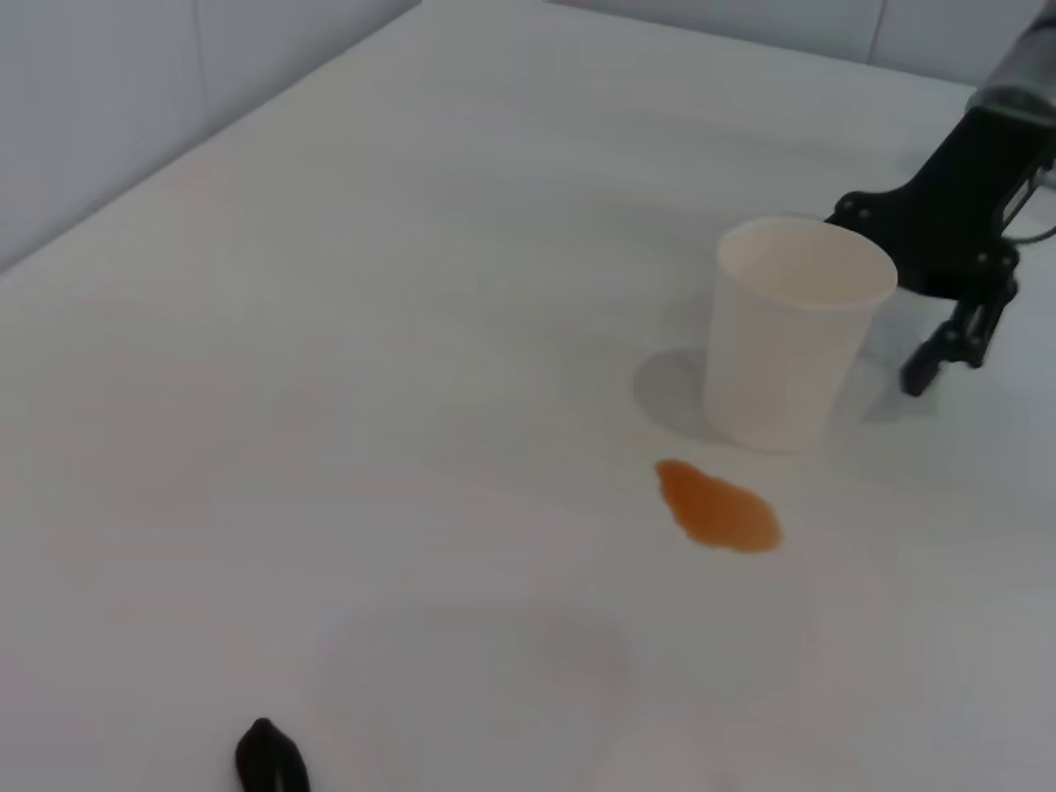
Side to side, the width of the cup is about 5.9 cm.
